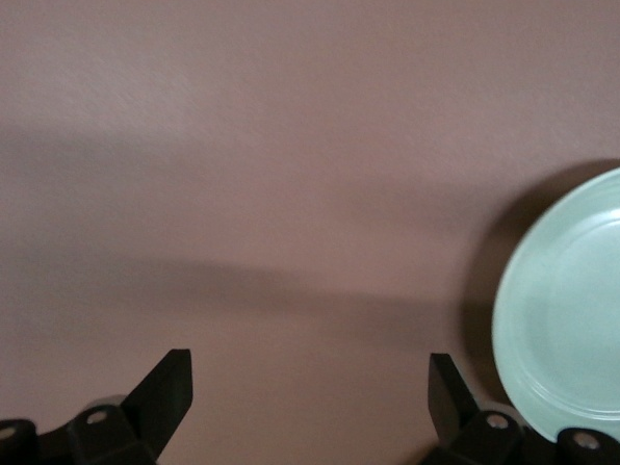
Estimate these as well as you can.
**Question:** Is the mint plate at 593,319 further left than the gripper is?
**Answer:** No.

**Question:** How far does the hand need to go straight ahead to be even with the mint plate at 593,319? I need it in mm.
**Answer:** 99 millimeters.

